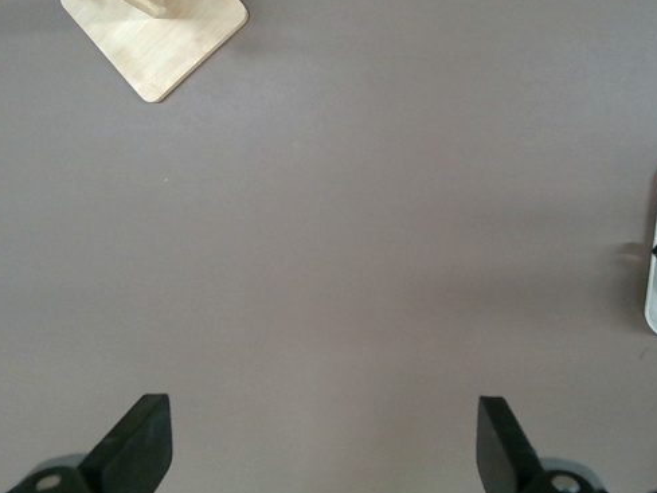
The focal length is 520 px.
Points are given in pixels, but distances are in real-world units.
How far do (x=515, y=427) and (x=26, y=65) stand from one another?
2.297 feet

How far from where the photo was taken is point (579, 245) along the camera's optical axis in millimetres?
610

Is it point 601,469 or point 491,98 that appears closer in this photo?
point 491,98

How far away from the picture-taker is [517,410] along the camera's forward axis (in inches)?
25.82

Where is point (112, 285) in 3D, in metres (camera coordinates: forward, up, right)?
(0.675, -0.049, -0.273)

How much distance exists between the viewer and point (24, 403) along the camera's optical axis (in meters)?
0.718

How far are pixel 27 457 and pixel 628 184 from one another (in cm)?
85.3

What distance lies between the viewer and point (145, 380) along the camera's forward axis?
2.282 feet

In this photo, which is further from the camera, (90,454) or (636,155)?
(636,155)

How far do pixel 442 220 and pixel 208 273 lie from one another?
0.296 m

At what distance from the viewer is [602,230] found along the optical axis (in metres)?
0.604

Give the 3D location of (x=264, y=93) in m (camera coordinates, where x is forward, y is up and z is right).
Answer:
(0.612, 0.181, -0.075)

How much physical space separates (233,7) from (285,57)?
0.080 m

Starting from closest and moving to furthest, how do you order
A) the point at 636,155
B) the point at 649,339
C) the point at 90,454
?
the point at 90,454
the point at 636,155
the point at 649,339

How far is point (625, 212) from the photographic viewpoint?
0.598 m

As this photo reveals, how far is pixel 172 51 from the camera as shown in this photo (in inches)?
23.80

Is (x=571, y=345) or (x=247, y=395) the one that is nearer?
(x=571, y=345)

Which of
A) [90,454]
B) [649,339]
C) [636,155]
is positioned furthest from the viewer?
[649,339]

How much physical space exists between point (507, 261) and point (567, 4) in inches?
11.86

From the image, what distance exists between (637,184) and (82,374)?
73.5 centimetres

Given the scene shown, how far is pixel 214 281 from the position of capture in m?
0.661

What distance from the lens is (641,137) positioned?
580 millimetres

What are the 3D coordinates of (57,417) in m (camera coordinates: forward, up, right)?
(0.717, -0.227, -0.361)
